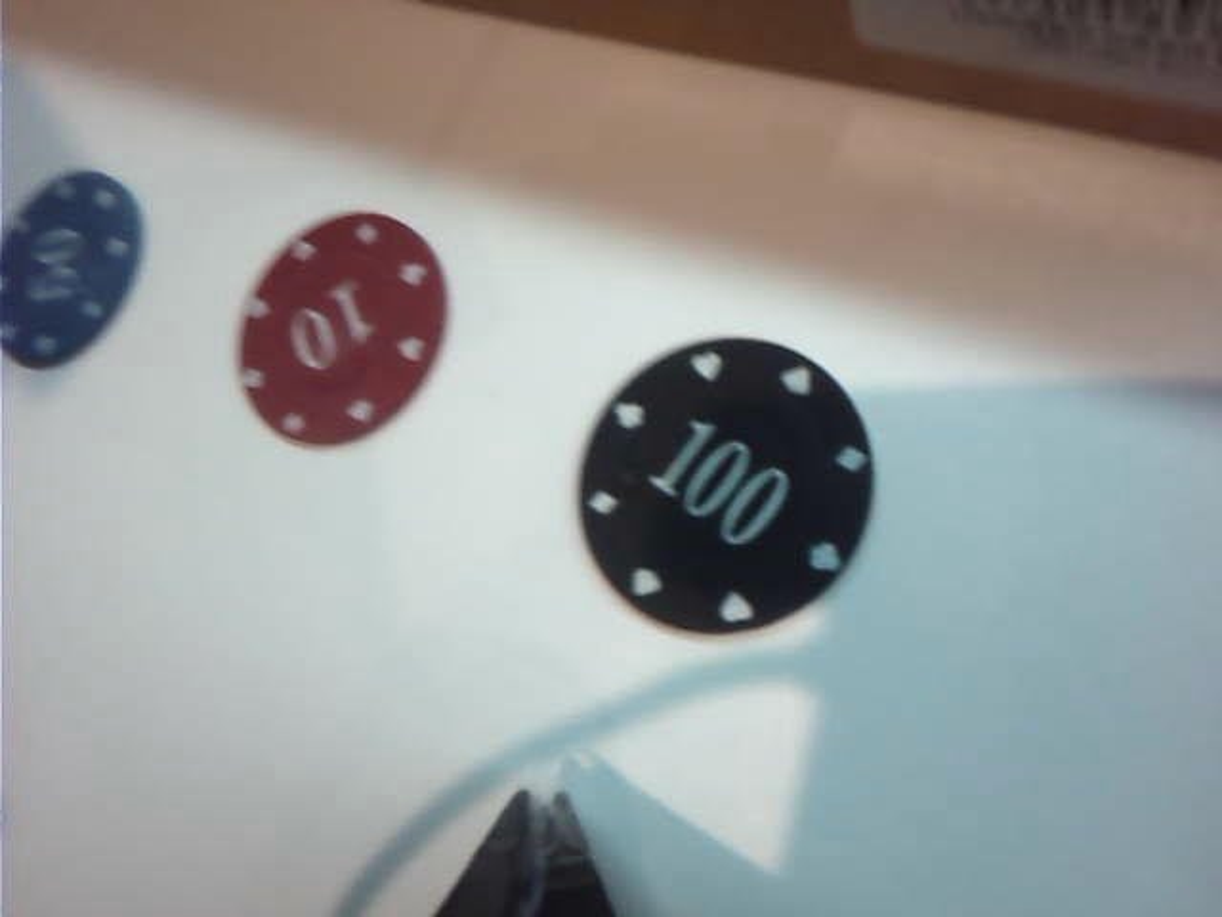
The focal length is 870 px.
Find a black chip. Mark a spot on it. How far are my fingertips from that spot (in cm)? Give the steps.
Where the fingertips would meet: at (540, 794), depth ≈ 9.6 cm
Black chip: at (728, 476), depth ≈ 11.2 cm
Ahead = object depth − fingertip depth = 11.2 − 9.6 = 1.6 cm
Right of the fingertips ≈ 2.3 cm
Down from the fingertips ≈ -3.4 cm
Distance = √(ahead² + right² + down²) = √(1.6² + 2.3² + (-3.4)²) = 4.4 cm
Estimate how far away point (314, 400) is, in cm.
13.8
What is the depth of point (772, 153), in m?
0.12
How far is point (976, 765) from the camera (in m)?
0.10
